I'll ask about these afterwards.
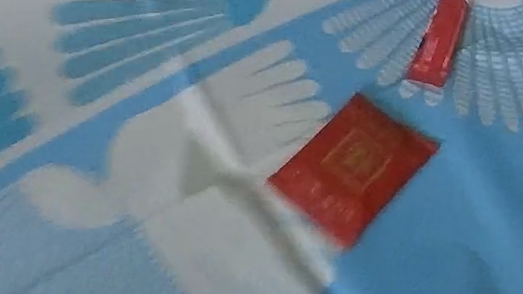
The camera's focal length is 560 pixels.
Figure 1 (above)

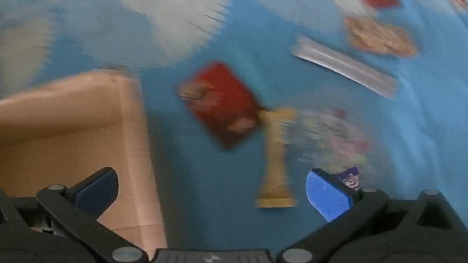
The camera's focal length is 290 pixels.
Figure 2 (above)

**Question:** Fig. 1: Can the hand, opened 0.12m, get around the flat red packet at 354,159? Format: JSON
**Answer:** {"value": true}

